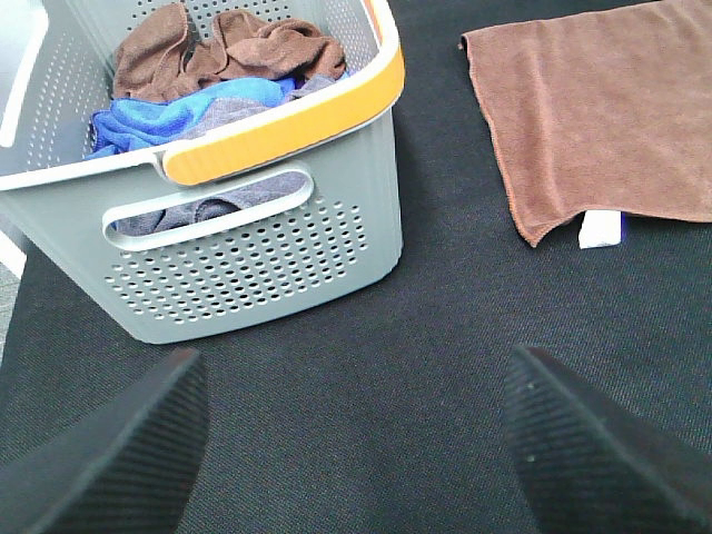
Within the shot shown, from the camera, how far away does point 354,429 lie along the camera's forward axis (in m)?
0.365

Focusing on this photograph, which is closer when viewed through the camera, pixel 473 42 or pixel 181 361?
pixel 181 361

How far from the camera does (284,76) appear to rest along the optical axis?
21.55 inches

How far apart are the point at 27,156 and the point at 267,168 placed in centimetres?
19.0

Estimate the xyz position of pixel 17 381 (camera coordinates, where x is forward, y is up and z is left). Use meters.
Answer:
(0.433, -0.108, 0.263)

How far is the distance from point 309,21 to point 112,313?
0.378 metres

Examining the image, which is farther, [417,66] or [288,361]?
[417,66]

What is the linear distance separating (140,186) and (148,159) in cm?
2.4

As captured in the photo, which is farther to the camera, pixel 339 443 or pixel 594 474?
pixel 339 443

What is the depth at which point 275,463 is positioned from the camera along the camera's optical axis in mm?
359

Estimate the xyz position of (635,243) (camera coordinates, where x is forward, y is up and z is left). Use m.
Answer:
(0.423, 0.000, -0.215)

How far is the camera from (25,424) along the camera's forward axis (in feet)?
1.336

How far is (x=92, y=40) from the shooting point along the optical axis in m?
0.559

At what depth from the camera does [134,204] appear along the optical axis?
1.005 ft

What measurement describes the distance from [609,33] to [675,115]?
0.480 feet

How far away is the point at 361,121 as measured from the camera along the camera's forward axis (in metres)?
0.302

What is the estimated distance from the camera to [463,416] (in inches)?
14.15
